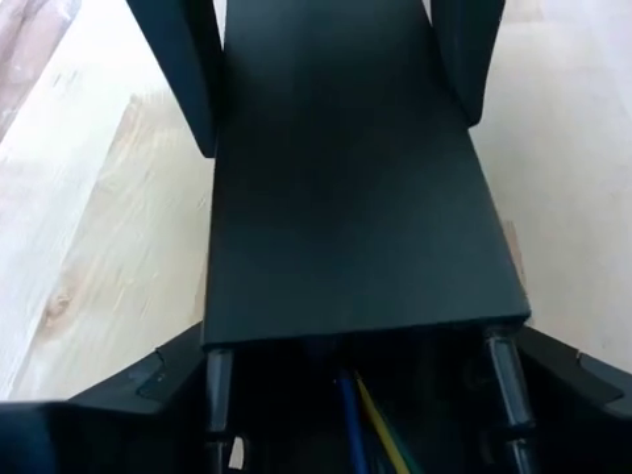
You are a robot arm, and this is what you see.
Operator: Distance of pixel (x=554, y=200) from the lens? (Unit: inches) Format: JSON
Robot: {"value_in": 5.7}
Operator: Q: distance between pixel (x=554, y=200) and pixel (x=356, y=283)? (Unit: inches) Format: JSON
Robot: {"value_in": 4.1}
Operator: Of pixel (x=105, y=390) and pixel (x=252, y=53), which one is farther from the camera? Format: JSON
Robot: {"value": "pixel (x=252, y=53)"}
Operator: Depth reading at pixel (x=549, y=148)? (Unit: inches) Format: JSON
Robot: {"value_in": 6.1}
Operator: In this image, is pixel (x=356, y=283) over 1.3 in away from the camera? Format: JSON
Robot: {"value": true}
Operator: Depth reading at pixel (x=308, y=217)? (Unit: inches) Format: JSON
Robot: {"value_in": 3.2}
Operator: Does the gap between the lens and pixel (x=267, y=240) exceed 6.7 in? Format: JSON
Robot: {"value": false}
